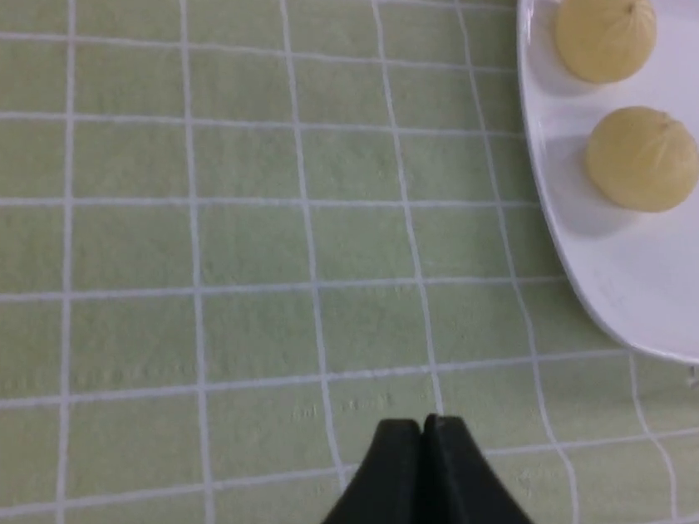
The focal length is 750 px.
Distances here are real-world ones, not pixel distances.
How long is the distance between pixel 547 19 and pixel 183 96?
195 mm

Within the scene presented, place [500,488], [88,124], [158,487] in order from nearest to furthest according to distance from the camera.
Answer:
[500,488], [158,487], [88,124]

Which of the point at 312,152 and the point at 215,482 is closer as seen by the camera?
the point at 215,482

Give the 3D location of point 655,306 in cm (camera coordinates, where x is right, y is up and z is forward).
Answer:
(14.4, -2.1, 34.7)

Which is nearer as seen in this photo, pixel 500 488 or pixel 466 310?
pixel 500 488

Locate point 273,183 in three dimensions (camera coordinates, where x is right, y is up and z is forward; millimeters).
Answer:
(-34, 35, 337)

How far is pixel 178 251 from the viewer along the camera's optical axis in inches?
12.35

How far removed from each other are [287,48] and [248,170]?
2.84 inches

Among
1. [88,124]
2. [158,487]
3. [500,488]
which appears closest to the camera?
[500,488]

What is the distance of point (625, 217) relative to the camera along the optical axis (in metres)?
0.37

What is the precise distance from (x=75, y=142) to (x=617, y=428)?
0.866 feet

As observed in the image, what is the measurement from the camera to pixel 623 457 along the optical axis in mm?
320

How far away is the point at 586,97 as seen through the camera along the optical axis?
39.1 centimetres

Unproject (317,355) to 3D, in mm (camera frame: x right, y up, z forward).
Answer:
(-13, -39, 309)

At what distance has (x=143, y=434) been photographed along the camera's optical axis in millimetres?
281

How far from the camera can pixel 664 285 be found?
35.4cm

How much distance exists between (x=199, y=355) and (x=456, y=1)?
0.24 m

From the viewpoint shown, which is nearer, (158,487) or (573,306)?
(158,487)

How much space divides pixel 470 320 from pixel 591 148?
0.11 metres

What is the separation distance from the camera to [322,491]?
287 mm

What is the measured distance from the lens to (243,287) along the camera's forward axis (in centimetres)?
31.4

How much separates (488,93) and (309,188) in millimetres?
116

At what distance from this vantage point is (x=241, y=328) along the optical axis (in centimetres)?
30.6
